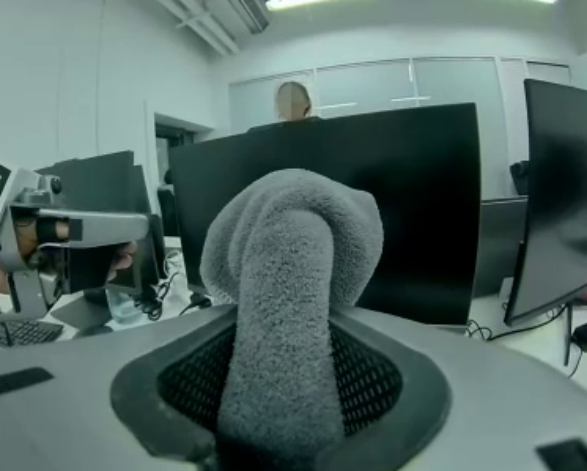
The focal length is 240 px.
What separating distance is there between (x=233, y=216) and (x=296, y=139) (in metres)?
0.253

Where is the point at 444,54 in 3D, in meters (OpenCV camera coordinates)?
(1.902, -2.092, 2.088)

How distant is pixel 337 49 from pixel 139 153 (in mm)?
2593

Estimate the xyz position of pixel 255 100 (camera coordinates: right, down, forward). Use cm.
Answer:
(-49.8, -178.2, 278.0)

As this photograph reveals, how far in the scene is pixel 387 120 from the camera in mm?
275

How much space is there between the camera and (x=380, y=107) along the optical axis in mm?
2495

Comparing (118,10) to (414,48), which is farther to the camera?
(414,48)

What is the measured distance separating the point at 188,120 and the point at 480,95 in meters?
3.549

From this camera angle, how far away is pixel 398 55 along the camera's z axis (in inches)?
87.80

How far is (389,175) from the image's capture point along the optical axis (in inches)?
11.67

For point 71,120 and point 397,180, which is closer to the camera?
point 397,180

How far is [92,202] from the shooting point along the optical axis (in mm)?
463

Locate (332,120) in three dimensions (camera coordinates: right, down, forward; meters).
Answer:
(0.057, -0.158, 0.302)

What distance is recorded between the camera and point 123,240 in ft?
0.642

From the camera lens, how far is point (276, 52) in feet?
8.291

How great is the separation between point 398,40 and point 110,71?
3.137 metres

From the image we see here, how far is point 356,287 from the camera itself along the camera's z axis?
0.374ft

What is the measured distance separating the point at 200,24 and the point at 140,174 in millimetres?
2317

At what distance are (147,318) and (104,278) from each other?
441 millimetres

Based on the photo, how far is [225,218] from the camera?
4.74 inches

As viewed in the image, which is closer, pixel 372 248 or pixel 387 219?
pixel 372 248

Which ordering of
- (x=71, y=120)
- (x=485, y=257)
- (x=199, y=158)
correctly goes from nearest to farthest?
(x=199, y=158) < (x=485, y=257) < (x=71, y=120)

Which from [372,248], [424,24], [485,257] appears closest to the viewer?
[372,248]
